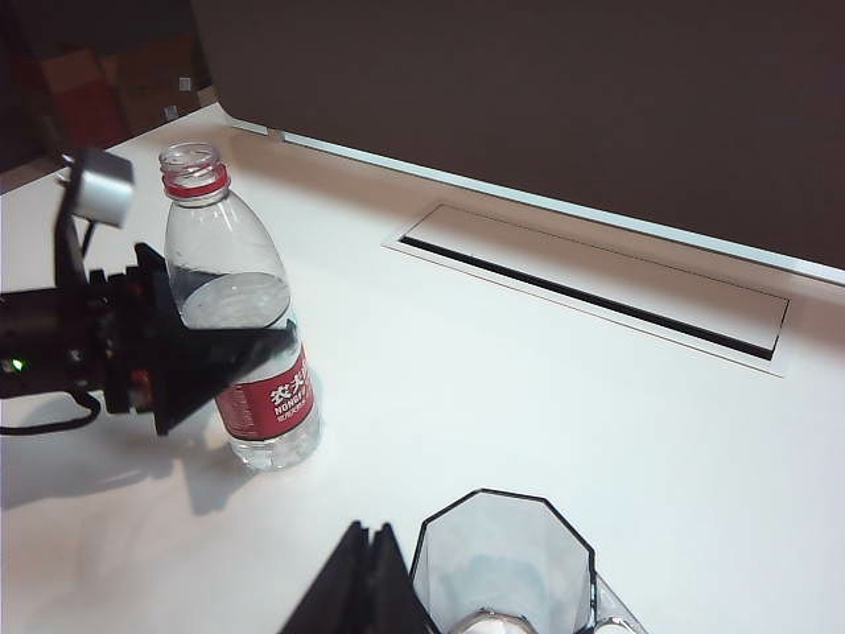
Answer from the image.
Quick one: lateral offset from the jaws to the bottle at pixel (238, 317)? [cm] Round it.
10 cm left
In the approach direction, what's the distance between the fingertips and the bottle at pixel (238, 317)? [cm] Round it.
Approximately 22 cm
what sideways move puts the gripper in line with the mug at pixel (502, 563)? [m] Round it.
0.04 m right
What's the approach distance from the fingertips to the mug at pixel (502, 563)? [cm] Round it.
Approximately 14 cm
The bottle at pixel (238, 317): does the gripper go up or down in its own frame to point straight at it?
Down
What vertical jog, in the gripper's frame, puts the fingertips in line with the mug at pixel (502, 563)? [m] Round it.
0.20 m down
